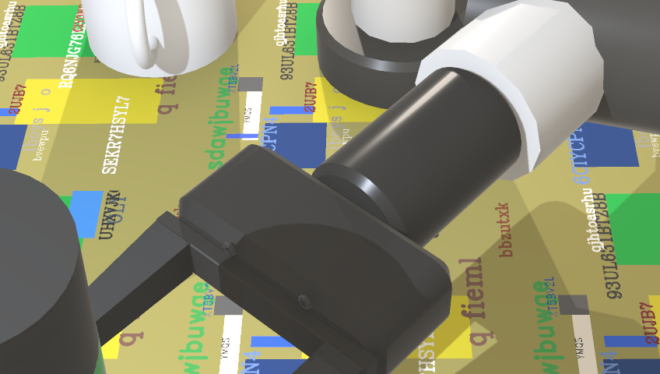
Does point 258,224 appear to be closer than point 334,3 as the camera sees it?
Yes

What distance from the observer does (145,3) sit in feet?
2.60

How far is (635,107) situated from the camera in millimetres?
543

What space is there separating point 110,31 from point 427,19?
184mm

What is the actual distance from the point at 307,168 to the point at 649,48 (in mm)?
280

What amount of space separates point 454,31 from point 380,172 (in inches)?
12.94

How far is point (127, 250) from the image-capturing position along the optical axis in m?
0.48

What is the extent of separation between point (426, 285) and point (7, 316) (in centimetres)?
17.2

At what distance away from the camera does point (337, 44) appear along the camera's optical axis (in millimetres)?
793

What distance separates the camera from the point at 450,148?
49.6 centimetres

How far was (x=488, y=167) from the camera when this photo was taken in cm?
50.8

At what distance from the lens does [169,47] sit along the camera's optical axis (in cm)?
81.6

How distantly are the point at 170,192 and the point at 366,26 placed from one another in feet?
0.47

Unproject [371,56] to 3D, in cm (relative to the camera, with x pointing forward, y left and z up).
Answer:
(78.3, -2.3, 7.2)

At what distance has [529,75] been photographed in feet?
1.68

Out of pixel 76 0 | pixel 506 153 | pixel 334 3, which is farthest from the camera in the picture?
pixel 76 0

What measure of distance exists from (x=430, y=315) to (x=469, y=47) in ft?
0.35

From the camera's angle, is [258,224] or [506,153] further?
[506,153]

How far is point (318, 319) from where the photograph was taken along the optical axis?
0.46 m

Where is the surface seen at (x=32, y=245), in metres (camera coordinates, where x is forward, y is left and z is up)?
(0.339, 0.071, -0.014)

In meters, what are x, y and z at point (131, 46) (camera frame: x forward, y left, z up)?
(0.770, 0.108, 0.076)

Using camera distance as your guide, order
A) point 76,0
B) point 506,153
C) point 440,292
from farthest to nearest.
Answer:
point 76,0 > point 506,153 > point 440,292
